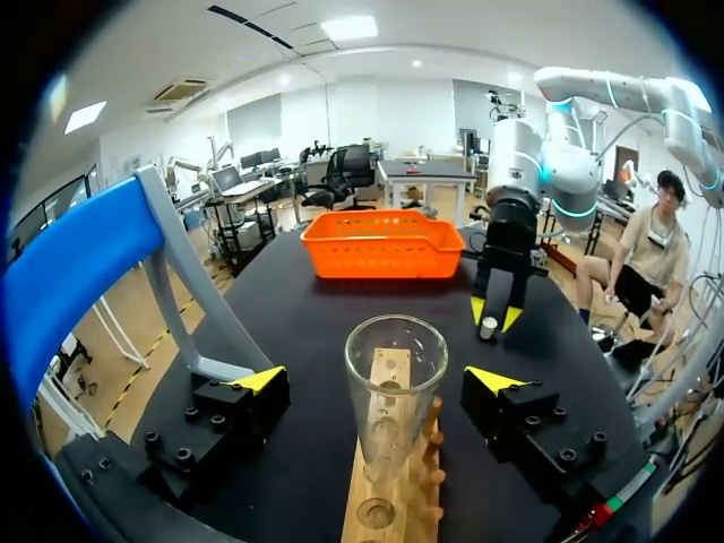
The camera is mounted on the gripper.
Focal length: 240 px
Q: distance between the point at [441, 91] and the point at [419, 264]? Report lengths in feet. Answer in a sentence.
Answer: I get 17.0 ft.
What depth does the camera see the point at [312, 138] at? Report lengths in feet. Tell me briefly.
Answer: Depth: 14.5 ft.
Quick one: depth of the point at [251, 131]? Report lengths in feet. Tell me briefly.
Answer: Maybe 14.0 ft.
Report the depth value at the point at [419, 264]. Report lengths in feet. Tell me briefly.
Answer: 1.4 ft.
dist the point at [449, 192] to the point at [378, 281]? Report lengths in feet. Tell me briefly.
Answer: Close to 14.3 ft.
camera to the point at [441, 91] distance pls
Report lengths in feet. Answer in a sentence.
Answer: It's 11.8 ft away.
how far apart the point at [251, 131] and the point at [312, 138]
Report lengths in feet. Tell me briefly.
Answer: ~5.3 ft
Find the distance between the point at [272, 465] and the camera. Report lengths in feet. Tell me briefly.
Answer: Roughly 0.6 ft.
